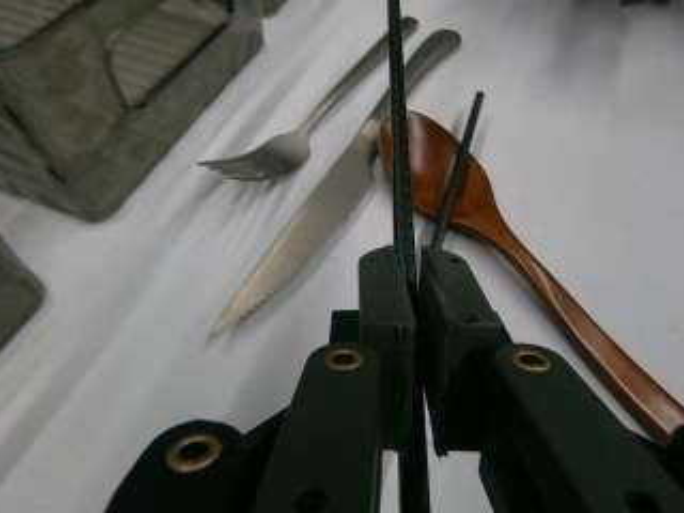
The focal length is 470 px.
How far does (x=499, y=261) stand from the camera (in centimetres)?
19.6

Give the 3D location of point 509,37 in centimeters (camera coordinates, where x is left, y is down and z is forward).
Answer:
(-10.9, -14.2, 29.3)

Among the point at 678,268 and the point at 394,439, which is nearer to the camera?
the point at 394,439

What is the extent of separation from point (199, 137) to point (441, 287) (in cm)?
18.0

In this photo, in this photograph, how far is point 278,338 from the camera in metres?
0.174

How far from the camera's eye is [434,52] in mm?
274

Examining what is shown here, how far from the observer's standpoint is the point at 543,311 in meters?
0.184

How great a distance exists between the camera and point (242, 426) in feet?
0.512

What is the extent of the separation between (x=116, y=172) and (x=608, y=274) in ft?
0.695

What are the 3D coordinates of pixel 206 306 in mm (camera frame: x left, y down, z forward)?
(51, 19, 180)

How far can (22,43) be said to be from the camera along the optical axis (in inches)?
5.49

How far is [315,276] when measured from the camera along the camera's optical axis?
189 mm

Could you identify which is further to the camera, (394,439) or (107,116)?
(107,116)

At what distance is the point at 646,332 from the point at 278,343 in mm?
146

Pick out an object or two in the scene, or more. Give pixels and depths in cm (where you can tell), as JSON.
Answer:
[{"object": "thin black chopstick", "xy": [396, 118]}, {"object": "steel fork", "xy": [289, 146], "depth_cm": 22.5}, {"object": "brown wooden spoon", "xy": [511, 246], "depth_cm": 18.5}, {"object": "steel knife", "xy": [311, 229], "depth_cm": 19.7}]

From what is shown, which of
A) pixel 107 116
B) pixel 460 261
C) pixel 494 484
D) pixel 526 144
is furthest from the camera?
pixel 526 144

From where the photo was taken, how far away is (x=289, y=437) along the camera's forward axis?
56 mm

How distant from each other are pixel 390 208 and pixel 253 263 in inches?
2.58
